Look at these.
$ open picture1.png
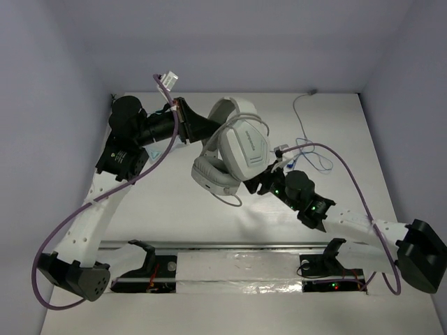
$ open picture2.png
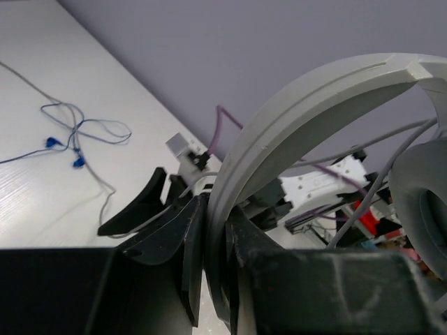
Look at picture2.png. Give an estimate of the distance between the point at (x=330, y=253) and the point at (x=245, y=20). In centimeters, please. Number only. 76
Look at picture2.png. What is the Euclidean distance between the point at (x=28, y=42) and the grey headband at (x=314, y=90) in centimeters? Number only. 78
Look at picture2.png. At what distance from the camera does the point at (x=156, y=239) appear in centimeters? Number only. 9
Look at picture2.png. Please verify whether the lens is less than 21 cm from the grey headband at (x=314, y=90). yes
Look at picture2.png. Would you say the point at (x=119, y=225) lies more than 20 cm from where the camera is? yes
